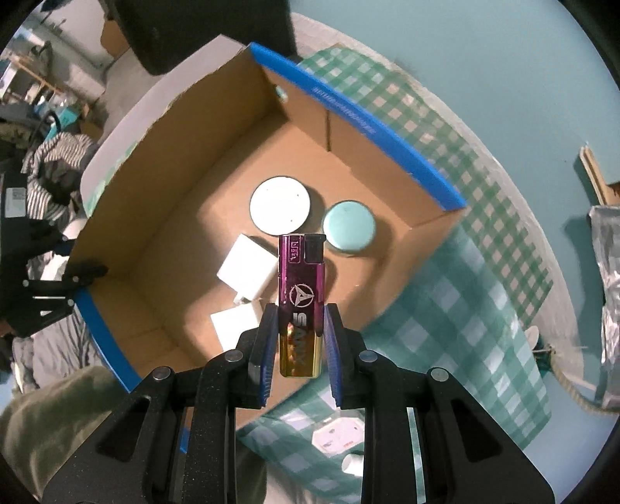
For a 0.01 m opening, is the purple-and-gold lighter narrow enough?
No
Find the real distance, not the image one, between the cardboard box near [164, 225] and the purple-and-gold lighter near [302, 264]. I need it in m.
~0.238 m
